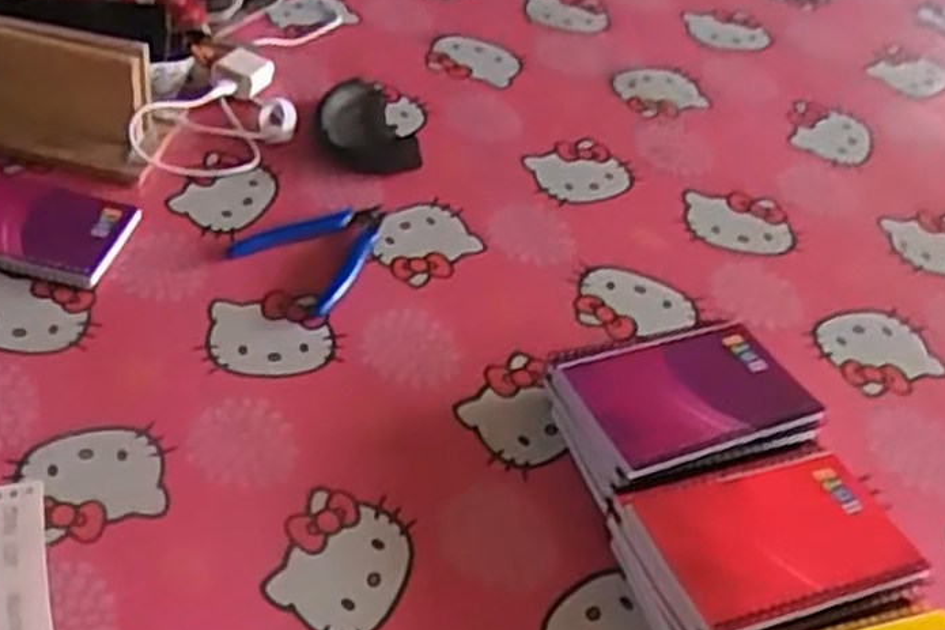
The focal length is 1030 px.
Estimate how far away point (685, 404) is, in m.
0.58
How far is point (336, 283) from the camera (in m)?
0.70
